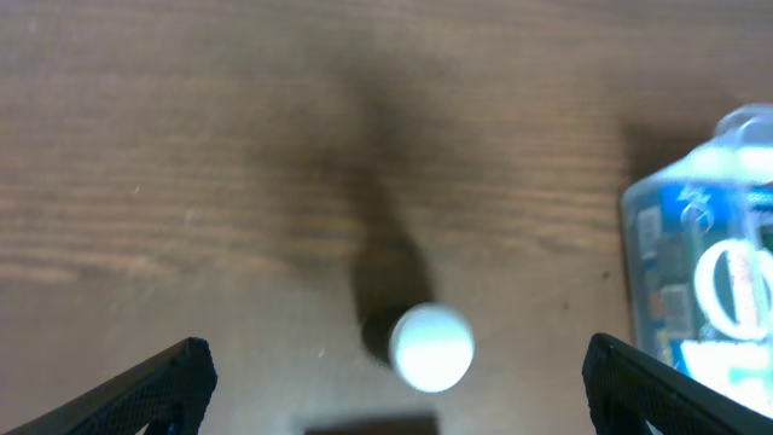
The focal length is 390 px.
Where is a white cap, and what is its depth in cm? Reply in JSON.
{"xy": [430, 338], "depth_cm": 14.9}
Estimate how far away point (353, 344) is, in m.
0.251
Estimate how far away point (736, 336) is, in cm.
22.4
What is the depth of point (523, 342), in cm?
26.2
